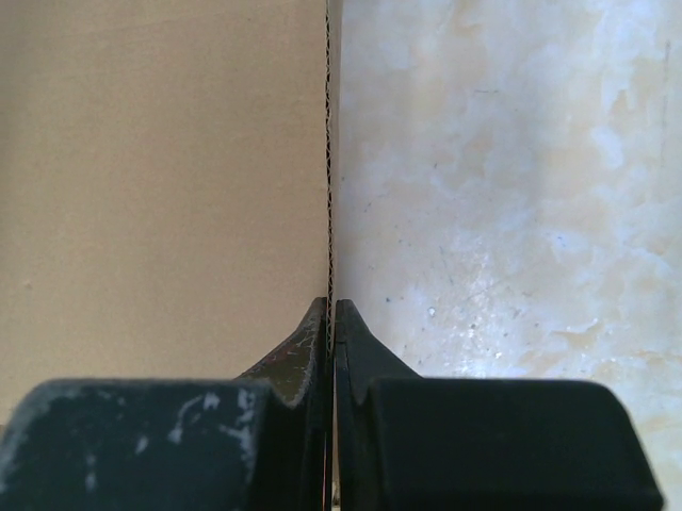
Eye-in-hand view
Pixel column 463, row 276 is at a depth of 24.2 centimetres.
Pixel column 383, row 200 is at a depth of 24.2 centimetres.
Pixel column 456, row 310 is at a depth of 24.4 centimetres.
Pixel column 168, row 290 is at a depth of 24.4 centimetres.
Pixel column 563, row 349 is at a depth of 24.1 centimetres.
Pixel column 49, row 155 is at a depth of 24.2 centimetres.
